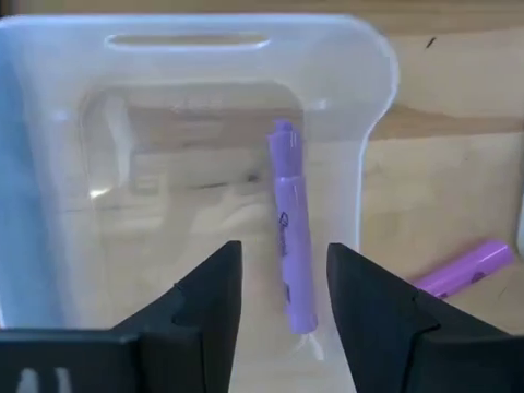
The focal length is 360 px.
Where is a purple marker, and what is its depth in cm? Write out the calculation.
Pixel: (284, 140)
Endpoints: (283, 120), (304, 333)
Span in the image = sqrt((304 - 283)^2 + (333 - 120)^2) = 214 px
True span: about 12.1 cm
Depth = focal length * true span / span in the image = 360 * 12.1 / 214 = 20.4 cm
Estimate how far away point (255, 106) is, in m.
0.191
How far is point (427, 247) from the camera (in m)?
0.227
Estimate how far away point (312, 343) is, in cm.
22.9
